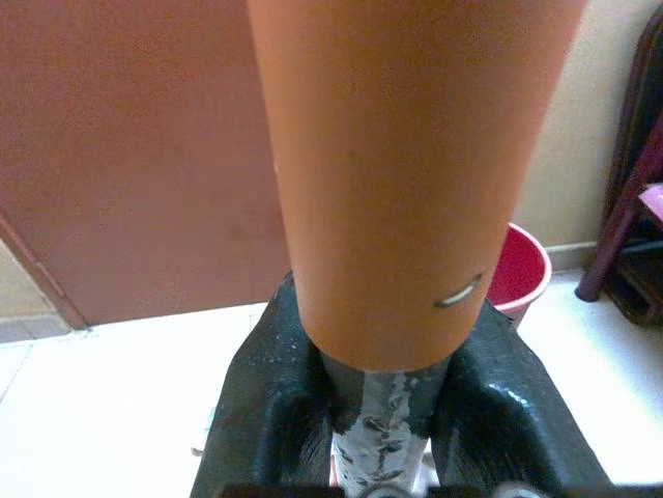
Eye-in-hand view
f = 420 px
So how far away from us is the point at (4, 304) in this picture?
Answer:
37.0 inches
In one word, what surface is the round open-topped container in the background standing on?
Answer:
Floor
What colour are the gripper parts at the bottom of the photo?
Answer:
Mostly black
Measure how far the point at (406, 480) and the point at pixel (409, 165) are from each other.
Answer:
2.6 inches
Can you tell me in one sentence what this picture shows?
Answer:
A large, smooth orange-brown cylindrical object fills the middle of the view above black gripper parts, with a pale tiled floor, a reddish-brown panel and a round container behind it.
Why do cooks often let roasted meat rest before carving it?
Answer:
Resting helps the meat hold on to its juices when it is cut.
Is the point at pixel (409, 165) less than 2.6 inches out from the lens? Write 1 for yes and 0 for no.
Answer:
1
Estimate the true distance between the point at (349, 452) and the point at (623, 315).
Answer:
40.6 inches
